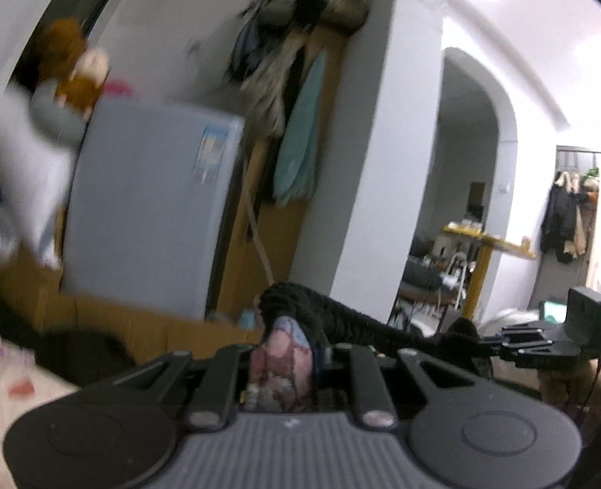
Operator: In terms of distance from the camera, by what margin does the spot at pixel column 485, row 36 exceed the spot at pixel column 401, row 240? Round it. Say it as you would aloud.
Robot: Seventy-one centimetres.
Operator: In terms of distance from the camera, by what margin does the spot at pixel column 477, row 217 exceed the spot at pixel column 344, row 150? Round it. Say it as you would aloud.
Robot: Two hundred two centimetres.
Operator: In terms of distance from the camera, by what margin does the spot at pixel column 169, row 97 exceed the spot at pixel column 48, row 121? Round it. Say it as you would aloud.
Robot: Fifty-one centimetres.
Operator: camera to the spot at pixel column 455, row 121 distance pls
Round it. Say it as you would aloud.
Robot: Three hundred eleven centimetres.
